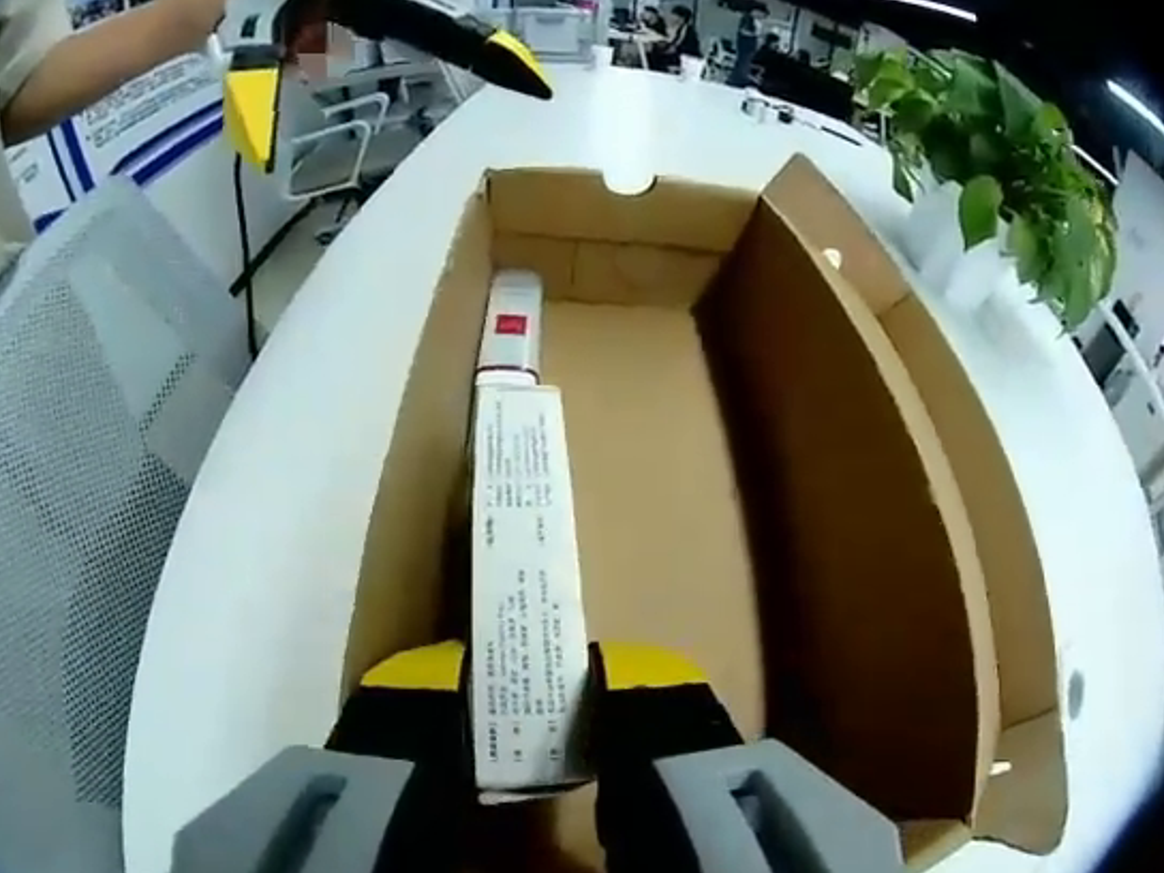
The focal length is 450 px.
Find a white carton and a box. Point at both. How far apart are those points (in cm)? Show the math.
White carton: at (527, 662), depth ≈ 9.5 cm
Box: at (799, 508), depth ≈ 16.4 cm
Offset across the image ≈ 11.5 cm
Depth offset = 16.4 - 9.5 = 6.9 cm
Straight-line distance = √(offset across the image² + depth offset²) = √(11.5² + 6.9²) = 13.4 cm
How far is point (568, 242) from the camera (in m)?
0.232
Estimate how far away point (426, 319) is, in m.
0.132
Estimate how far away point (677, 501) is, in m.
0.189
